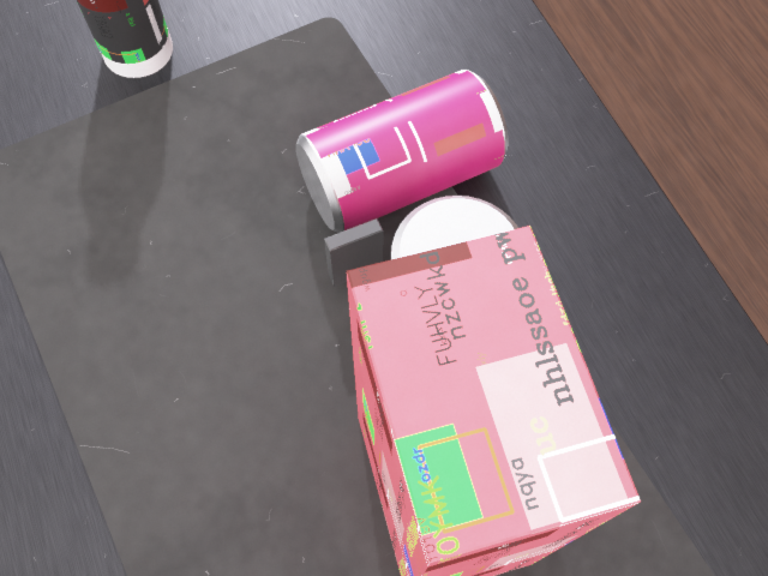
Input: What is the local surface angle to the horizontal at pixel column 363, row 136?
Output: 1°
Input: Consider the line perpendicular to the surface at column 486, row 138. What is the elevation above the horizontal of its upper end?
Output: 36°
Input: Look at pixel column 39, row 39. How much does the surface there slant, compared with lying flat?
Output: 0°
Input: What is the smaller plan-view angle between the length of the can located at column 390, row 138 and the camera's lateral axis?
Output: 26°
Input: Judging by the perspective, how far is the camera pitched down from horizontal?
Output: 65°
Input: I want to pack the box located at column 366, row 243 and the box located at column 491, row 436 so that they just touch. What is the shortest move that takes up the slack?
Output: 9 cm
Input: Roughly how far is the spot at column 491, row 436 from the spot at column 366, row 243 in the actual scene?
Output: 23 cm
